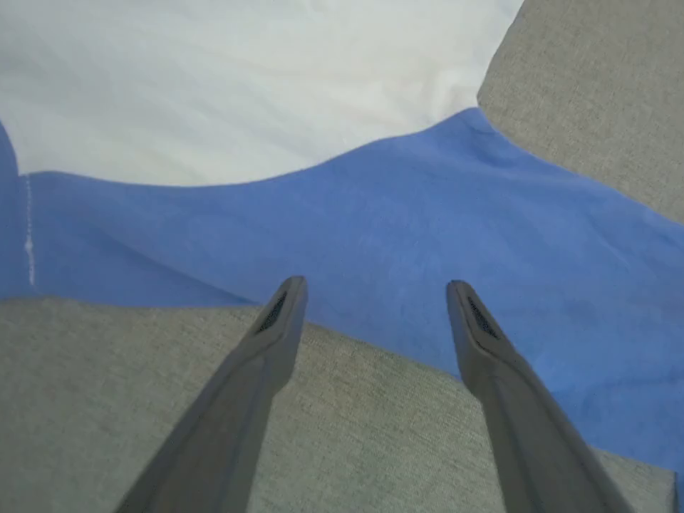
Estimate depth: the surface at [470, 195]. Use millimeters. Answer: Roughly 145 millimeters.
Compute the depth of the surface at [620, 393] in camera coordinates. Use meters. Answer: 0.144 meters or so.
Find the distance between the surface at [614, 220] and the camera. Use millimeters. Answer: Roughly 148 millimeters.
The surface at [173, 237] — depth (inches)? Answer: Approximately 5.4 inches.
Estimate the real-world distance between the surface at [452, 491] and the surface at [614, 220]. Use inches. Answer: Around 5.2 inches, point to point.
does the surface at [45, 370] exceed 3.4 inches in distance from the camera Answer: yes
